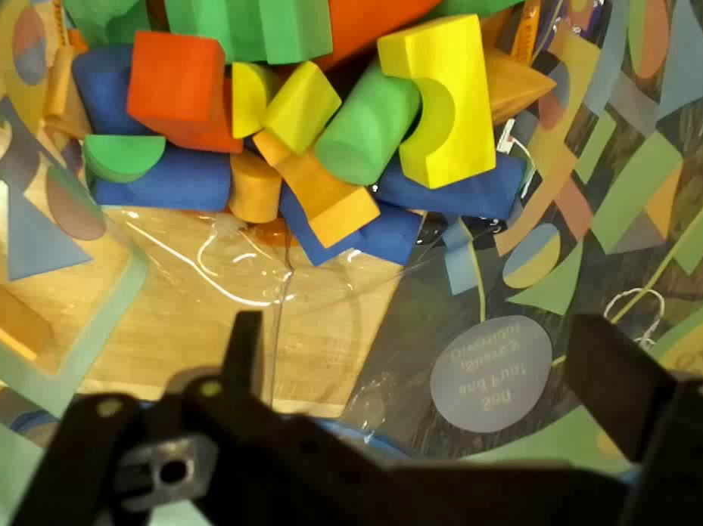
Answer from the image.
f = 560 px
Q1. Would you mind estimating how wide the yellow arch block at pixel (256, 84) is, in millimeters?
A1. 19 mm.

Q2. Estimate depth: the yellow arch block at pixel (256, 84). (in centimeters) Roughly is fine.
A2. 28 cm.

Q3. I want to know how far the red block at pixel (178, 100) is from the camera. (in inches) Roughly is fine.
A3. 10 in.

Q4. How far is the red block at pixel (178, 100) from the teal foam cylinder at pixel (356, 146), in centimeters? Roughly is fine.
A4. 9 cm.

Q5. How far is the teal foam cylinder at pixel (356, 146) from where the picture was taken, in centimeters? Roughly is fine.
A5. 29 cm.

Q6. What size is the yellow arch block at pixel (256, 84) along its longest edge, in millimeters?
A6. 33 mm.

